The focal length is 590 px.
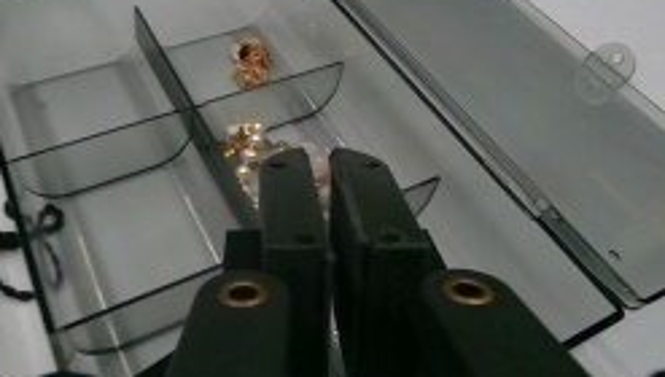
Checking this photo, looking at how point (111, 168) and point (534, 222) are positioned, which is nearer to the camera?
point (534, 222)

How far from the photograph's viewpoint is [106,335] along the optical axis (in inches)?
6.02

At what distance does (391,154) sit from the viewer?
216 millimetres

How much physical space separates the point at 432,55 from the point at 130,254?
0.16 metres

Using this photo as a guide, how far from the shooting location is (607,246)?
0.22 m

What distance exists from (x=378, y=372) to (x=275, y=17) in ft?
0.68

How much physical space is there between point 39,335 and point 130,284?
0.03m

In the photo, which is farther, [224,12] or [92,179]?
[224,12]

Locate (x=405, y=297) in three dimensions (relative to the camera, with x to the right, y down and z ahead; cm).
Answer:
(0.9, 1.3, 7.5)

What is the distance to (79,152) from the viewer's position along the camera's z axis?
177 mm

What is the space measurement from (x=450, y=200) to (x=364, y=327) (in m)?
0.14

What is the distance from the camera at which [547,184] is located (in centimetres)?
23.0

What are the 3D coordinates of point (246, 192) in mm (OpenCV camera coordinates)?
(-28, 1, 188)

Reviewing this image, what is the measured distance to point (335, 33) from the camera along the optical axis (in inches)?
8.57

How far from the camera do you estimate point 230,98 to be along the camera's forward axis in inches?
7.70

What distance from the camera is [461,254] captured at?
0.648 feet

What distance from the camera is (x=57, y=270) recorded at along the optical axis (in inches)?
6.90

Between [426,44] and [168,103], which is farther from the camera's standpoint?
[426,44]

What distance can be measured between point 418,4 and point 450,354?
25.2cm

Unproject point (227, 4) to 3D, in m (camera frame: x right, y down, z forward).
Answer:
(-0.044, -0.078, 0.241)

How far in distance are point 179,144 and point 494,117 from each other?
12.9 cm

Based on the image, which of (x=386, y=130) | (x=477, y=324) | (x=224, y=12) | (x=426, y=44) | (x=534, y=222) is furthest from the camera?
(x=426, y=44)

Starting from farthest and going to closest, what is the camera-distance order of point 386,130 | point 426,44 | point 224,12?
point 426,44 > point 224,12 > point 386,130
